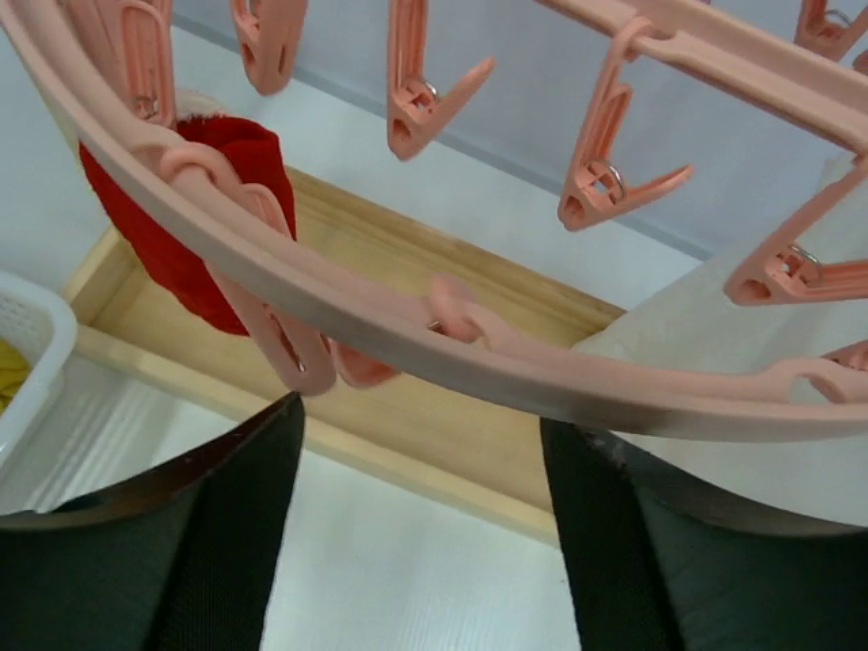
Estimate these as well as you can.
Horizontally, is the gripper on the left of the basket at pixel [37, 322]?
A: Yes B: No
B
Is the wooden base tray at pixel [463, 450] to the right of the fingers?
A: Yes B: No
A
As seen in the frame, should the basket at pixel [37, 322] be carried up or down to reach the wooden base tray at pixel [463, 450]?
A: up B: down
B
